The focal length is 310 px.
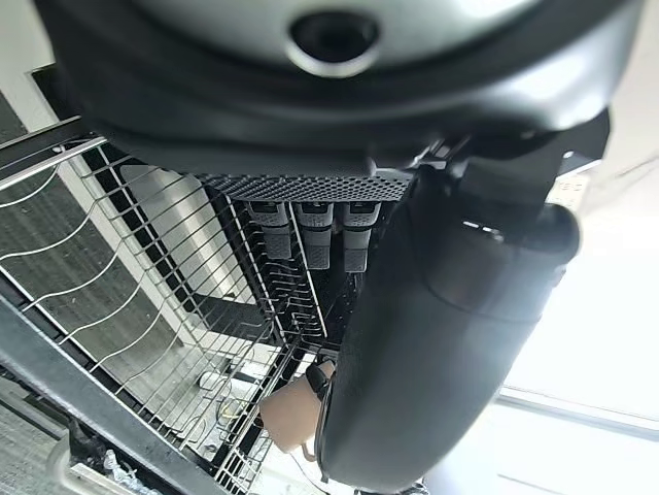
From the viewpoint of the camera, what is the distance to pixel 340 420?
0.093 metres

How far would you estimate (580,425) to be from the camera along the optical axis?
3.883 feet

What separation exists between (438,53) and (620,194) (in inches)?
38.39

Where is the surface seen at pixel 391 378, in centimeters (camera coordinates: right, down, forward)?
(1.2, 3.0, 7.9)

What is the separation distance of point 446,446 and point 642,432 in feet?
5.066

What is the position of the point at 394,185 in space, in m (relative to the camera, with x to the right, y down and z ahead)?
(0.015, -0.022, 0.093)

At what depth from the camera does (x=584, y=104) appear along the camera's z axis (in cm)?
5.1

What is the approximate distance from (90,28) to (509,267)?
0.079 m

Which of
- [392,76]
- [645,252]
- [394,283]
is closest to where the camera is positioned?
[392,76]

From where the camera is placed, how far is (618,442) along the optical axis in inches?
44.52

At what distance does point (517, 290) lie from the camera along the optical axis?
63 millimetres

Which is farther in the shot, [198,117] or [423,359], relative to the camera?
[423,359]

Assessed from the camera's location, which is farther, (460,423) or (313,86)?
(460,423)

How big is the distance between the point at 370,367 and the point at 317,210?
8.3cm

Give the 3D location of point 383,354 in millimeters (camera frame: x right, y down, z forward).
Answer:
(10, 23, 77)

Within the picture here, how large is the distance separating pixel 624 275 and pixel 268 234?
1.105 metres

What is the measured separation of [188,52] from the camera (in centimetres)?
4.7

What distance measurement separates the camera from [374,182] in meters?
0.090

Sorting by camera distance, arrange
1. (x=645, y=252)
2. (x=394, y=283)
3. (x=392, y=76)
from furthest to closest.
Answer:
(x=645, y=252)
(x=394, y=283)
(x=392, y=76)

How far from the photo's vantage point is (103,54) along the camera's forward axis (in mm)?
47

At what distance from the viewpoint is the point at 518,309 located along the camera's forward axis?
65mm

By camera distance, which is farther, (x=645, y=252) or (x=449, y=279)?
(x=645, y=252)

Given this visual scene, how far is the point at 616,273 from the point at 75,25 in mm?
1173
